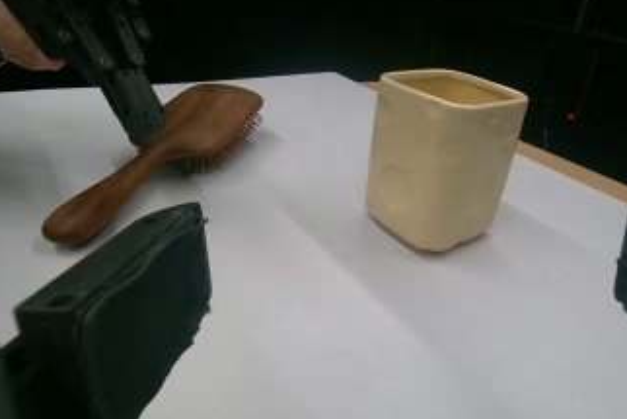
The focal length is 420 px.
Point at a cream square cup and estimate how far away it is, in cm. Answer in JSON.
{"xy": [448, 119], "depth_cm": 24.6}
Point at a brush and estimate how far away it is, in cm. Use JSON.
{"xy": [213, 117], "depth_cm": 37.2}
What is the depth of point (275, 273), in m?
0.264
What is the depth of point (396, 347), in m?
0.223
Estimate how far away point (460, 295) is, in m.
0.266
